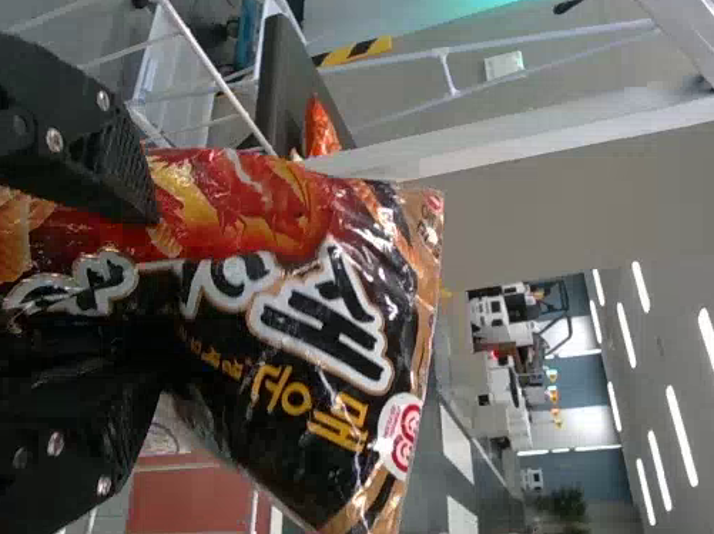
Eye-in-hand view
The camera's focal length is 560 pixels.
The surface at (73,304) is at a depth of 16.0cm.
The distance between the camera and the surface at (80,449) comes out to 12.7cm.
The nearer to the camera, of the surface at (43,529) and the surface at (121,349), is the surface at (43,529).
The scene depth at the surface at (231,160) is 16.8cm.
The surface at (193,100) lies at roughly 205.7cm from the camera.
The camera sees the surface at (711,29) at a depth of 20.5cm.
